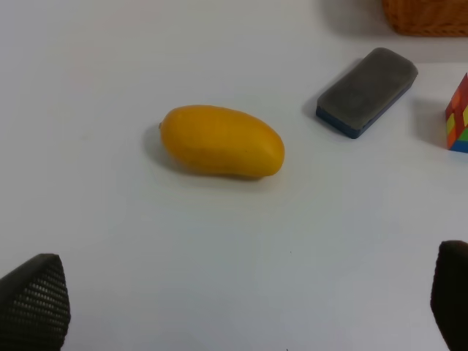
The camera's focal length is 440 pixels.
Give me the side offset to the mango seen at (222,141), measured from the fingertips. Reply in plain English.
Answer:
11 millimeters to the left.
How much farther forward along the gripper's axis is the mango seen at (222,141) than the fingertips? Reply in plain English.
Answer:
I'd say 219 millimeters.
